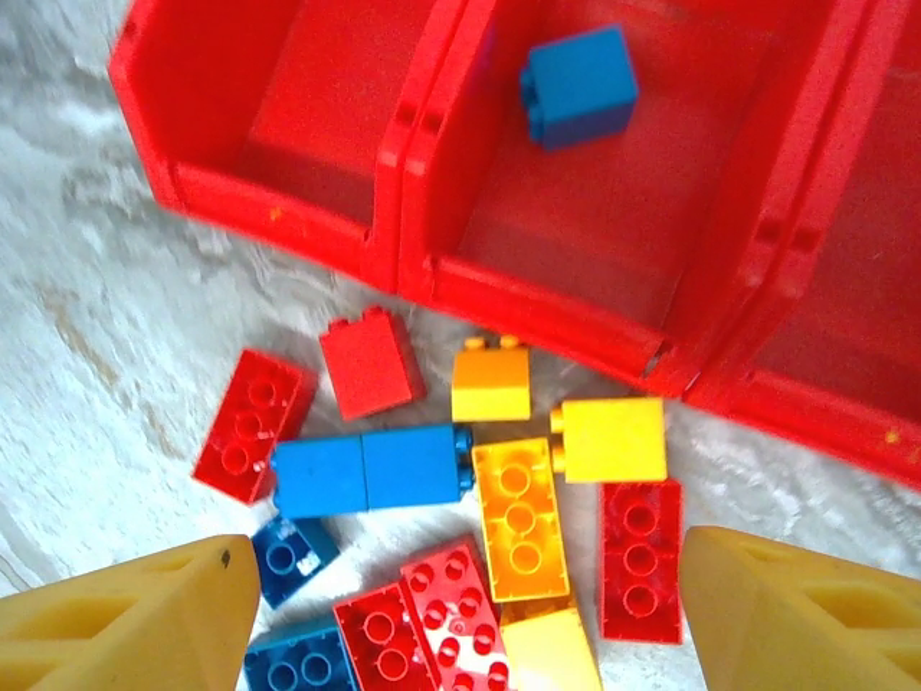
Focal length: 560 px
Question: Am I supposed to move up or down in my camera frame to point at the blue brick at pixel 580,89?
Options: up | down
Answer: up

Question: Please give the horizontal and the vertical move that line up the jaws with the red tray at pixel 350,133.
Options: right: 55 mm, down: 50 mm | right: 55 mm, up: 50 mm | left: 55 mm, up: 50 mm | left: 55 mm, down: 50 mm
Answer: left: 55 mm, up: 50 mm

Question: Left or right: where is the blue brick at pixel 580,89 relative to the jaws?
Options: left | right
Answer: right

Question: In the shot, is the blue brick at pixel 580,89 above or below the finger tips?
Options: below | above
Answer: above

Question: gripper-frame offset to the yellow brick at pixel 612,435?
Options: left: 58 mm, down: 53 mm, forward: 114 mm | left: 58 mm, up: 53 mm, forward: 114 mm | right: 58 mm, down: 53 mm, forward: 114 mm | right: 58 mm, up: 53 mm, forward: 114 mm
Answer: right: 58 mm, down: 53 mm, forward: 114 mm

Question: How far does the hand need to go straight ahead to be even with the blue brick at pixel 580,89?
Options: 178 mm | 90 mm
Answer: 178 mm

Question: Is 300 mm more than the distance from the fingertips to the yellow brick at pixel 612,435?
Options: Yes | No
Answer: Yes

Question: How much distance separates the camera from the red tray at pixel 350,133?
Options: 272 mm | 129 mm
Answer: 272 mm

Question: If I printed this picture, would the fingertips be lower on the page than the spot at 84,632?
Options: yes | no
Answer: no

